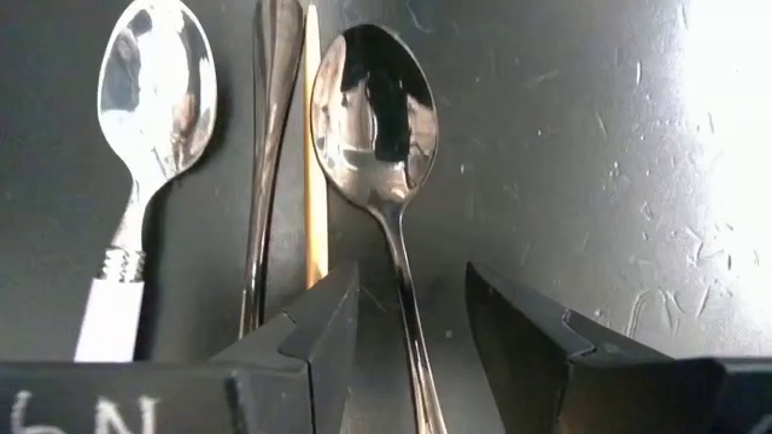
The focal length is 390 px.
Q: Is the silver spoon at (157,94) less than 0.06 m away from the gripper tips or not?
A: No.
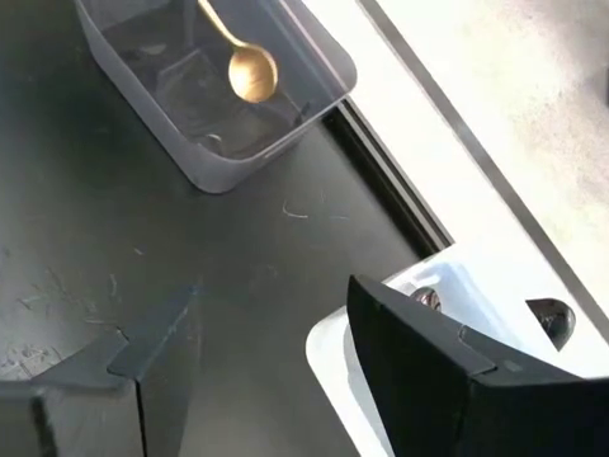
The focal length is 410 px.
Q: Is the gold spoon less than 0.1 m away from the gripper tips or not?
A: No.
